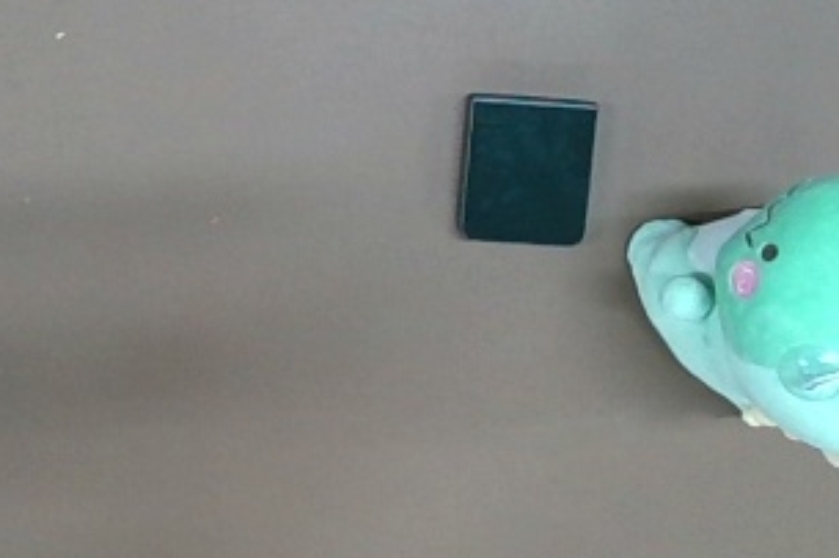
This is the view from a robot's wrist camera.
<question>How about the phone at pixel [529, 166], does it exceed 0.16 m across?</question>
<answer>No</answer>
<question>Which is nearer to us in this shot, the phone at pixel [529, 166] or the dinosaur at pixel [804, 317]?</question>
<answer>The dinosaur</answer>
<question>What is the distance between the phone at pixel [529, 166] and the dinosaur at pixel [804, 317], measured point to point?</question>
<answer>7.4 in</answer>
